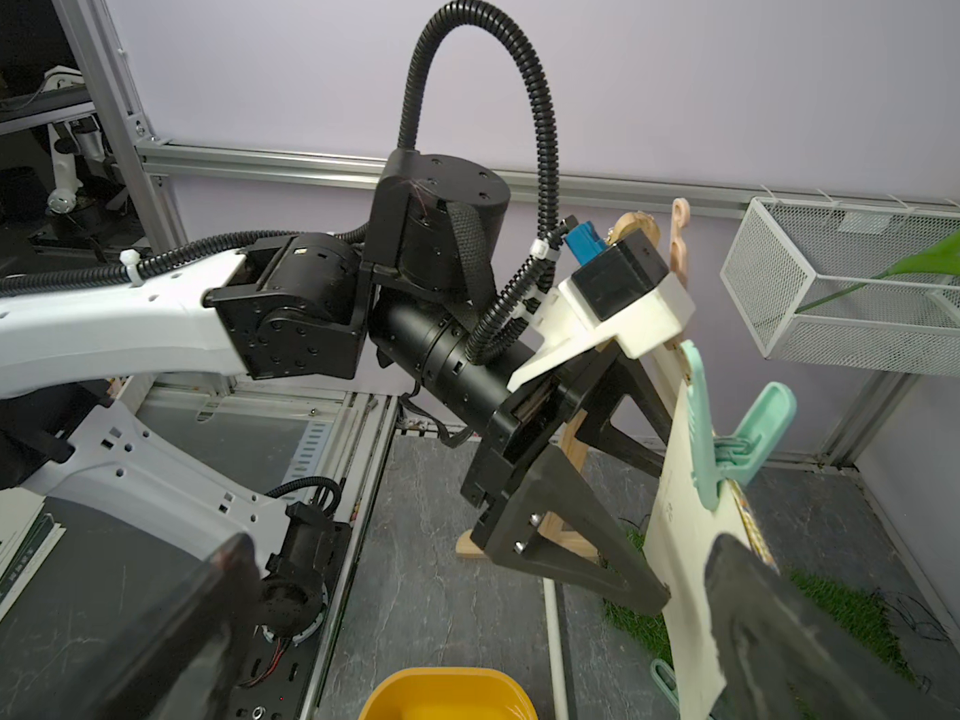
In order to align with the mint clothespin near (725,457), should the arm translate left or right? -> Right, I think.
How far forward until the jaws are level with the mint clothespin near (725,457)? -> Approx. 6.7 cm.
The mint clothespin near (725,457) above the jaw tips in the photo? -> Yes.
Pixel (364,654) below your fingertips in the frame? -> Yes.
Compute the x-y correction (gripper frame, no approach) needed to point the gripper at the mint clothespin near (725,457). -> It's 9.2 cm to the right and 3.7 cm down.
